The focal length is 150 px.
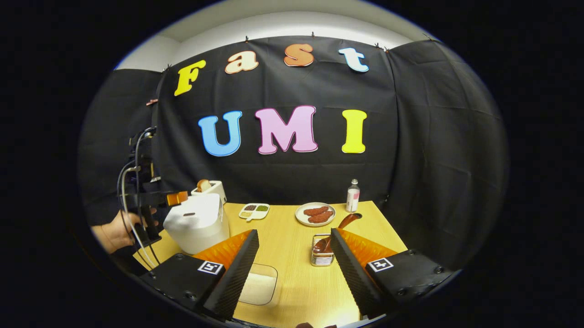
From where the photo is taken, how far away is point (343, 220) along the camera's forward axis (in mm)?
408

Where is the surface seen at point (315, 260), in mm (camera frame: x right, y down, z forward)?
(67, 322, 355)

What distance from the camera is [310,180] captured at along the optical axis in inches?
35.06

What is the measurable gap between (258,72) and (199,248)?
1087 mm

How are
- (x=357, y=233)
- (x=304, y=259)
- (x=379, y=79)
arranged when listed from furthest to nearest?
(x=379, y=79), (x=357, y=233), (x=304, y=259)

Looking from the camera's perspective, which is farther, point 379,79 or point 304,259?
point 379,79

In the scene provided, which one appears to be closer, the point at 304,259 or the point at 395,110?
the point at 304,259

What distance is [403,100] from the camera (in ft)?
2.277

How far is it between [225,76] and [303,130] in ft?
2.291

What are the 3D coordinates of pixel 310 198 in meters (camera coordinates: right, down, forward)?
(0.113, 0.228, 0.919)

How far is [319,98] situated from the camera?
0.774m

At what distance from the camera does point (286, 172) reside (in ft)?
2.917

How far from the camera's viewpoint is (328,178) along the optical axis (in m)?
0.881

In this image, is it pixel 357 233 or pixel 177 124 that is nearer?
pixel 357 233

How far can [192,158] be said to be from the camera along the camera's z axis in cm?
82.8

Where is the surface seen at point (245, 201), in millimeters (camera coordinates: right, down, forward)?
(-331, 267, 954)

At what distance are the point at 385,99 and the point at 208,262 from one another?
1147mm

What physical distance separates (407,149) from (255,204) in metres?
1.039

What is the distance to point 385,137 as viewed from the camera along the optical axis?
0.804 metres

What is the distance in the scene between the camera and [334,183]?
0.887m

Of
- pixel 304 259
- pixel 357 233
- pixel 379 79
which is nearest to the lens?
pixel 304 259

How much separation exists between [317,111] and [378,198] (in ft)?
2.572

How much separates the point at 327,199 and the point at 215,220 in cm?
69.9
